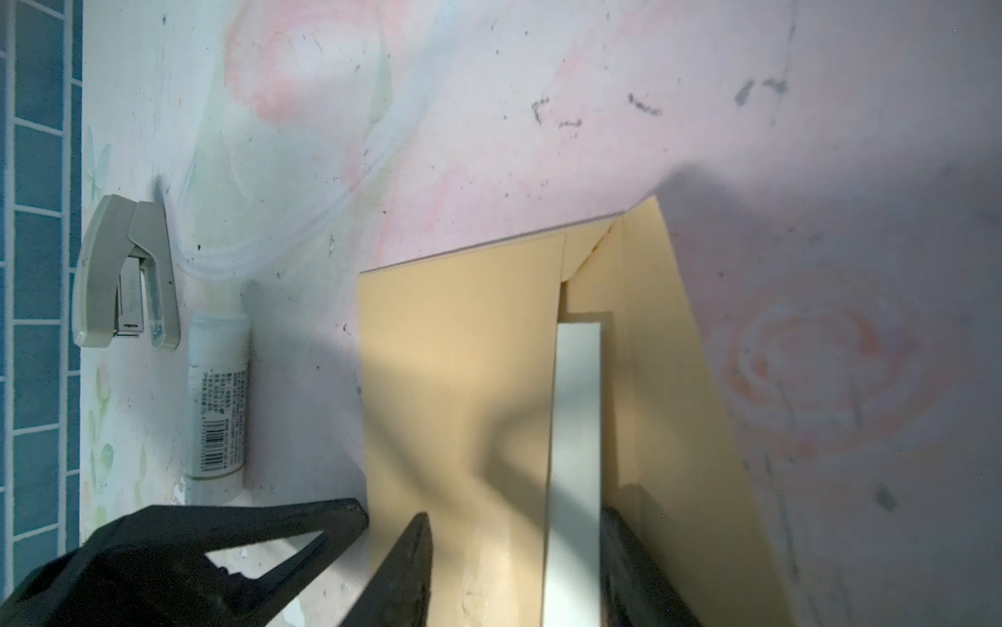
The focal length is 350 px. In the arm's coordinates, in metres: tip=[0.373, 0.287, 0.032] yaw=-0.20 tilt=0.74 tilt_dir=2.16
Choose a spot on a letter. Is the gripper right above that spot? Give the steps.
Letter: at (577, 424)
Spot straight below the gripper: (526, 513)
Error right in the image ≈ 0.016 m
Error up in the image ≈ 0.027 m
Image right, in the arm's axes = (cos(yaw), sin(yaw)) = (cos(-0.20), sin(-0.20)) = (0.980, -0.199)
Image up, in the arm's axes = (-sin(yaw), cos(yaw)) = (0.199, 0.980)
Move = error right * image right + error up * image up = 0.016 * (0.980, -0.199) + 0.027 * (0.199, 0.980) = (0.021, 0.023) m
New position = tip + move = (0.373, 0.287) + (0.021, 0.023) = (0.394, 0.310) m
Distance to move = sqrt(0.021^2 + 0.023^2) = 0.031 m
Lined up (within 0.02 m)? 0.031 >= 0.02, so no
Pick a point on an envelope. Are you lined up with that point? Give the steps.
Envelope: at (461, 380)
Spot straight below the gripper: (526, 513)
Error right in the image ≈ -0.026 m
Error up in the image ≈ 0.034 m
Image right, in the arm's axes = (cos(yaw), sin(yaw)) = (cos(-0.20), sin(-0.20)) = (0.980, -0.199)
Image up, in the arm's axes = (-sin(yaw), cos(yaw)) = (0.199, 0.980)
Move = error right * image right + error up * image up = -0.026 * (0.980, -0.199) + 0.034 * (0.199, 0.980) = (-0.019, 0.038) m
New position = tip + move = (0.373, 0.287) + (-0.019, 0.038) = (0.354, 0.325) m
Distance to move = sqrt((-0.019)^2 + 0.038^2) = 0.042 m
Lined up (within 0.02 m)? 0.042 >= 0.02, so no
